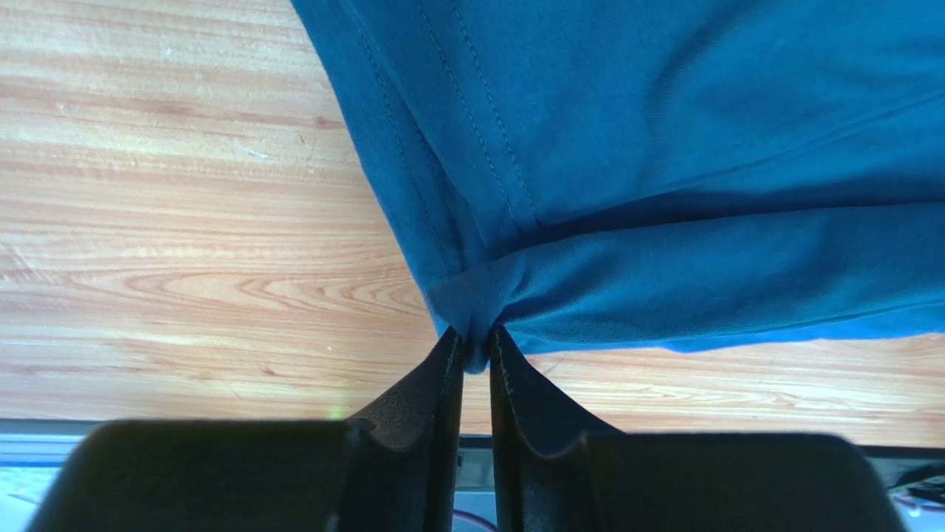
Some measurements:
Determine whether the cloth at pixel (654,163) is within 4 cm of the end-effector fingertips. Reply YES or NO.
NO.
